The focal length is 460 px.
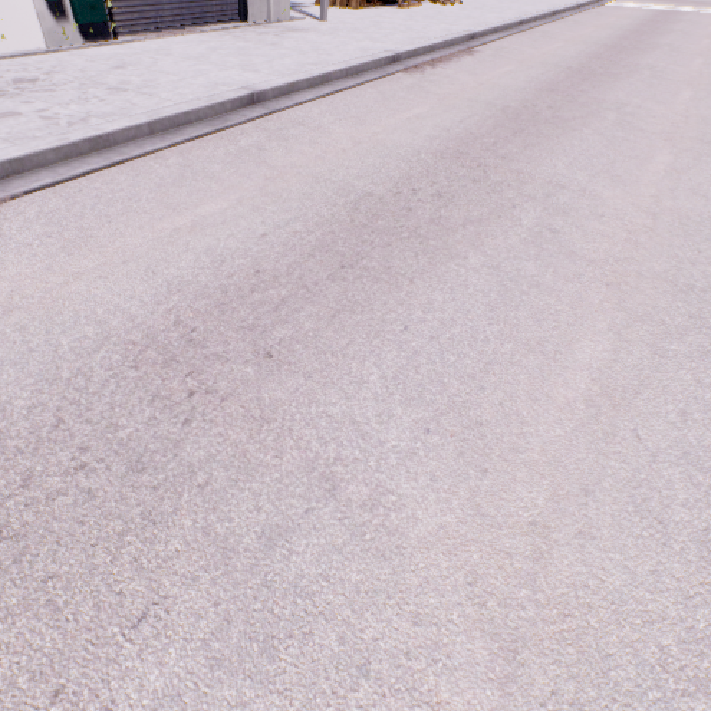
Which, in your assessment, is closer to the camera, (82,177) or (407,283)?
(407,283)

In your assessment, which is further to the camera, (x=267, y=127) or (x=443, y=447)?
(x=267, y=127)

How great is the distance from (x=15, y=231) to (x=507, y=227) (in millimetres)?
4802

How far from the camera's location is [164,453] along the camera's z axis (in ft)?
8.04

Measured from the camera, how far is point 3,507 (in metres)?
2.14

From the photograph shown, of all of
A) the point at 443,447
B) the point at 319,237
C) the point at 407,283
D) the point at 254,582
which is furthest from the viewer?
the point at 319,237

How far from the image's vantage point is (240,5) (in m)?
13.9

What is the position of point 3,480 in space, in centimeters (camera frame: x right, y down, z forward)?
(-181, 64, 224)

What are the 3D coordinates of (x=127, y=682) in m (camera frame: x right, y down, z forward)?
(-0.86, 1.23, 1.71)

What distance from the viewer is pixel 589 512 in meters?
2.44

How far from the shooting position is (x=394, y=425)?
2.74 metres

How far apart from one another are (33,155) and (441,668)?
6094mm

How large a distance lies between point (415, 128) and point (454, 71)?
490cm

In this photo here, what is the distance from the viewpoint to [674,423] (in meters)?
2.94

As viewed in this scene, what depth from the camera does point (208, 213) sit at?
4.59 metres

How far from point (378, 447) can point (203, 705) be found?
138cm

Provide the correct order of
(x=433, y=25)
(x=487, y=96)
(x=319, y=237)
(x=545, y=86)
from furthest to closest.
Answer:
1. (x=433, y=25)
2. (x=545, y=86)
3. (x=487, y=96)
4. (x=319, y=237)

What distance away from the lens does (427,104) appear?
8326 millimetres

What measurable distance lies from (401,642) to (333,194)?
440cm

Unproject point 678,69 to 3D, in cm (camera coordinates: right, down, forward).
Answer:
(813, -727, 1208)

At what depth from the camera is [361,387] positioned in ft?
9.66

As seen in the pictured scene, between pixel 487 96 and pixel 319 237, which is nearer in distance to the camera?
pixel 319 237

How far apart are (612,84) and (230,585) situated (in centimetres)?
1254
